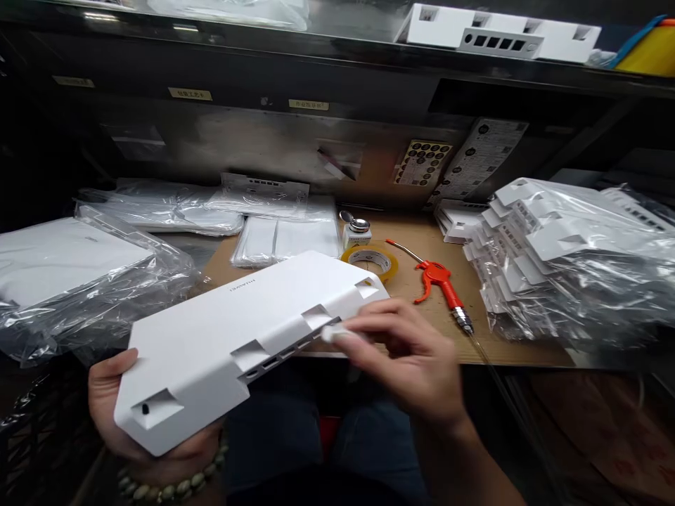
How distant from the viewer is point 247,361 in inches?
6.76

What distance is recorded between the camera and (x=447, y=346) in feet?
0.519

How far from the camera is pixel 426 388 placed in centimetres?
14.6

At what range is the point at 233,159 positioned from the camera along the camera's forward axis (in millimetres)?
682

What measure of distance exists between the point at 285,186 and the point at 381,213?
0.952 ft

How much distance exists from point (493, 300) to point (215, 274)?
0.533m

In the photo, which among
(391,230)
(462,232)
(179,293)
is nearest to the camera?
(179,293)

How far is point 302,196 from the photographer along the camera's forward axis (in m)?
0.600

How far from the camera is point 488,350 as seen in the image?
0.359 metres

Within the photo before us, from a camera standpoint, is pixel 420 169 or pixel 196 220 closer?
pixel 196 220

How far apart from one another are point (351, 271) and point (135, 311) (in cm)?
31.7

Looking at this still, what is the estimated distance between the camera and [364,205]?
2.119 ft

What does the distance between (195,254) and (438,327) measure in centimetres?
51.8

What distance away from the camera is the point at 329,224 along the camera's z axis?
0.533m

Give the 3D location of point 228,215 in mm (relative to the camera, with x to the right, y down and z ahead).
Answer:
(-245, -112, 499)

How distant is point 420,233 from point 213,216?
508mm

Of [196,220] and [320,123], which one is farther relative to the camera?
[320,123]

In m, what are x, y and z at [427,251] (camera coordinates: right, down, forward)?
(0.217, -0.006, 0.529)

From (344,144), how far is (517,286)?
0.507 meters

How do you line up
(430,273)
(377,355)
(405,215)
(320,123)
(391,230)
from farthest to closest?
(320,123) → (405,215) → (391,230) → (430,273) → (377,355)

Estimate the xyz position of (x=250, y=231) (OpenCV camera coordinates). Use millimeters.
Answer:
(-191, -62, 487)

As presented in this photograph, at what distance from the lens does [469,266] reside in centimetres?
50.5

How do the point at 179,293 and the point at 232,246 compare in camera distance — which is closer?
the point at 179,293
